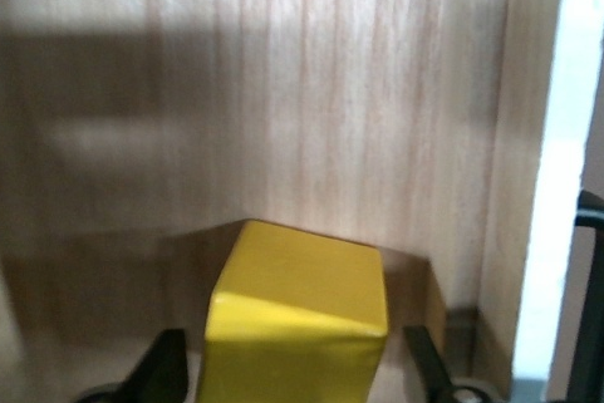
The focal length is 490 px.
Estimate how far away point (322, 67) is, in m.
0.15
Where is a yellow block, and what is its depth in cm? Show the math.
Location: (295, 328)
Edges: (208, 320), (379, 358)
Span in the image = sqrt((379 - 208)^2 + (358 - 320)^2) = 175 px
True span: about 4.8 cm
Distance from the camera = focal length * true span / span in the image = 490 * 4.8 / 175 = 13.4 cm
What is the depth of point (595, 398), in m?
0.16
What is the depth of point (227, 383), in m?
0.14
